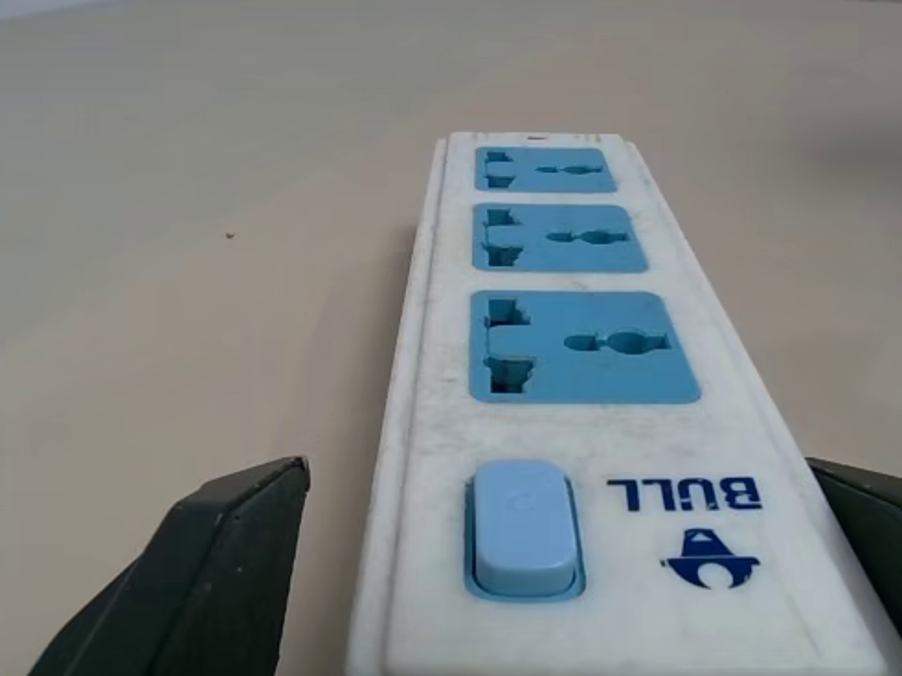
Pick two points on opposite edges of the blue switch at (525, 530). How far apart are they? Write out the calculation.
Actual size ≈ 1.1 cm
Endpoints: (471, 530), (575, 530)
Size in the image = 575 - 471 = 104 px
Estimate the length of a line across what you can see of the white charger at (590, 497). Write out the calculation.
Actual size ≈ 5.5 cm
Endpoints: (372, 495), (825, 501)
Size in the image = √((825 - 372)² + (501 - 495)²) = 453 px
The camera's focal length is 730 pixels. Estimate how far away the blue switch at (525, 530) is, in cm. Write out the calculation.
Distance = focal length × actual size / size in the image = 730 × 1.1 / 104 = 7.7 cm
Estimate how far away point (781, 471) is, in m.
0.09
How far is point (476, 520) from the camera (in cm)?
8.1
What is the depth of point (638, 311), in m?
0.12
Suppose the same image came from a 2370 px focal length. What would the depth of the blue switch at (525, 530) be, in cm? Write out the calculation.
Distance = focal length × actual size / size in the image = 2370 × 1.1 / 104 = 25.1 cm
